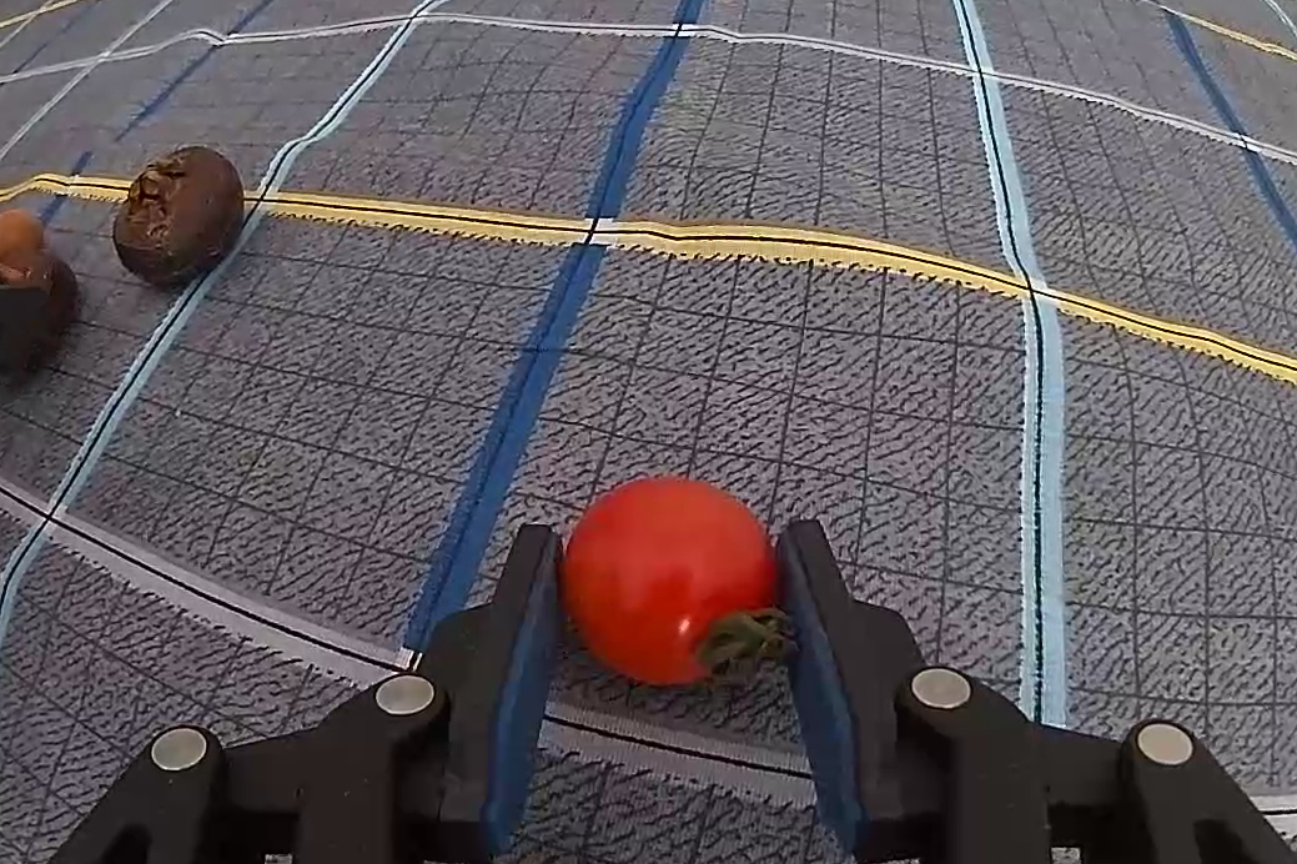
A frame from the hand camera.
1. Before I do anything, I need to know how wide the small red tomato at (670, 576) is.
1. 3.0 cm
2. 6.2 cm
1. 3.0 cm
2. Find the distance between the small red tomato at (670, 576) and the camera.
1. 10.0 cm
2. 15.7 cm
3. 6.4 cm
1. 10.0 cm
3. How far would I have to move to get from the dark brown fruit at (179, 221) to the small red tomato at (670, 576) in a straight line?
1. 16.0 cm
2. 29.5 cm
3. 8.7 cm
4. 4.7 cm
1. 16.0 cm
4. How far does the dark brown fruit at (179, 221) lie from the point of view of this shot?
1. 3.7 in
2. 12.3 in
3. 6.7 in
3. 6.7 in
